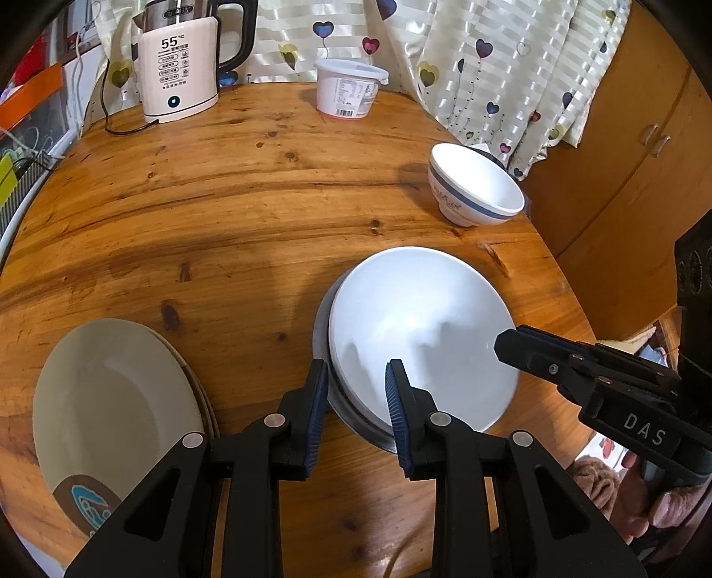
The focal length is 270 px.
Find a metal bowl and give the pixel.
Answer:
[323,329]

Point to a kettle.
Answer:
(178, 71)

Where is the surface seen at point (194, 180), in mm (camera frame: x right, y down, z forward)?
(-172, -128, 240)

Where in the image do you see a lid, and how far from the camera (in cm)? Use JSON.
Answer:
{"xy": [347, 69], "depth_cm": 29.0}

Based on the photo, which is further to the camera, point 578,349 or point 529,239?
point 529,239

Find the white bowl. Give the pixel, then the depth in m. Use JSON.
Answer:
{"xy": [418, 329], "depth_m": 0.169}

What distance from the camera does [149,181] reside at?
0.228 m

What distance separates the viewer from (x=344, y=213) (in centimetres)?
25.2

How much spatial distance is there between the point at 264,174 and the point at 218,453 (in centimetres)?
27.2

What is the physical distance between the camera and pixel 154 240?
0.634 ft

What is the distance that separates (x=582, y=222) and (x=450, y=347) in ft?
3.094

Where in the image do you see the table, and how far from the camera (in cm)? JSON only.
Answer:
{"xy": [223, 200], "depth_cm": 23.1}

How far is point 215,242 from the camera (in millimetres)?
206

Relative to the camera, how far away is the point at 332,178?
0.277 meters

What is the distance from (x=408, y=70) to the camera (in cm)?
43.5

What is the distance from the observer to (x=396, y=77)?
20.28 inches

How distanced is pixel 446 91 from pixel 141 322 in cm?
79.9

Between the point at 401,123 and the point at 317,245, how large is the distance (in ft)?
1.119

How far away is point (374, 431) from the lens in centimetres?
12.1

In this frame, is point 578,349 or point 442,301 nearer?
point 578,349

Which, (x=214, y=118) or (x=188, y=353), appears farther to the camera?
(x=214, y=118)

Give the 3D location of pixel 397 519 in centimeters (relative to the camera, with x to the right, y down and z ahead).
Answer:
(2.8, 14.2, 13.1)
